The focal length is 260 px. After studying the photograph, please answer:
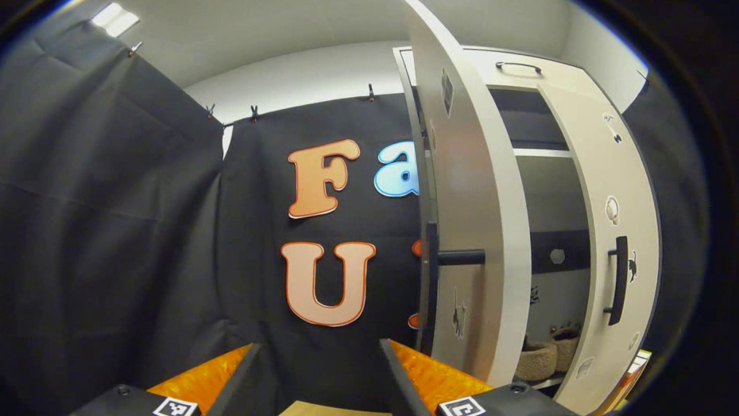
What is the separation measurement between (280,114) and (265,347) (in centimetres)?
132.6

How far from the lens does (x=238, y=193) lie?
104.7 centimetres

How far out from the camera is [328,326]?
893 millimetres

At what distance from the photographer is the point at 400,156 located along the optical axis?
1.037 meters

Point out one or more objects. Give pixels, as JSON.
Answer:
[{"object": "pale shoe cabinet", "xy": [532, 67]}]

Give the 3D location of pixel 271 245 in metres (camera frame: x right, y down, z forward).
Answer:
(-0.421, 0.181, 1.025)

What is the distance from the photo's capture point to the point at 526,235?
12.8cm

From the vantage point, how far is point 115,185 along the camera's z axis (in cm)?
46.2

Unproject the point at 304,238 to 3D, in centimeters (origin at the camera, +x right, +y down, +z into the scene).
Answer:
(-26.3, 13.9, 100.5)

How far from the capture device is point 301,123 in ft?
3.890

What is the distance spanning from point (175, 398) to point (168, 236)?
87.4 cm

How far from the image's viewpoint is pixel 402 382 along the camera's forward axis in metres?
0.091

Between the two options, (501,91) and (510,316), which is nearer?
(510,316)

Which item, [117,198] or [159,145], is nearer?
[117,198]

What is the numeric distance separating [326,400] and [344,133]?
139.4cm

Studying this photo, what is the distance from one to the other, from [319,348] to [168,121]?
1.225 metres

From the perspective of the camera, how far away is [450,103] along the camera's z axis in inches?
9.18

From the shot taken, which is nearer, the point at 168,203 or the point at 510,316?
the point at 510,316
